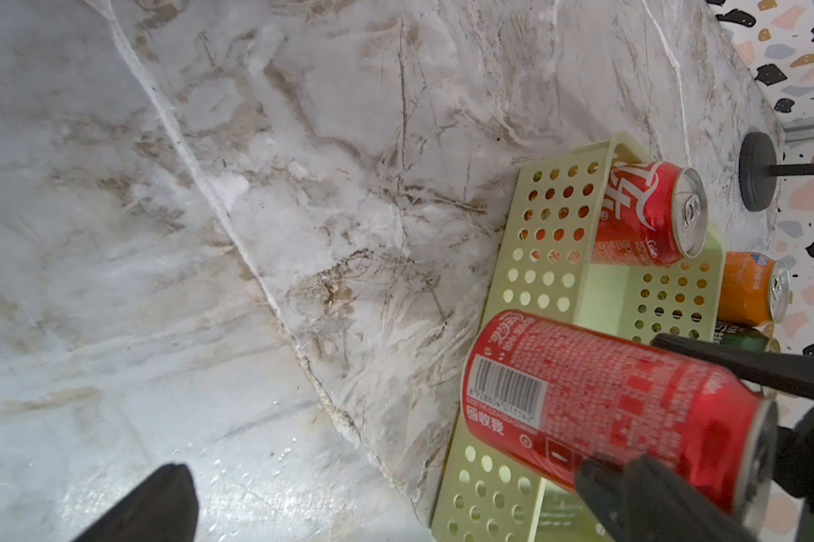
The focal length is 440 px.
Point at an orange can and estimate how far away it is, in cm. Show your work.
Position in the image: (755, 276)
Opposite edges: (750, 325), (760, 253)
Size in the image = sqrt((760 - 750)**2 + (325 - 253)**2) = 73 px
True size ~ 6.2 cm
Depth = focal length * true size / size in the image = 440 * 6.2 / 73 = 37.4 cm
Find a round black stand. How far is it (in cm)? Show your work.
Position in the image: (755, 147)
Opposite edges: (755, 211), (759, 132)
Size in the image = sqrt((759 - 755)**2 + (211 - 132)**2) = 79 px
True size ~ 10.9 cm
Depth = focal length * true size / size in the image = 440 * 10.9 / 79 = 60.7 cm
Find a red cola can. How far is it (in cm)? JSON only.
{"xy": [571, 394], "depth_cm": 17.0}
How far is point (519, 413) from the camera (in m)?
0.183
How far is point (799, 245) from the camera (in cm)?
77.5
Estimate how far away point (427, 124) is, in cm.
30.3
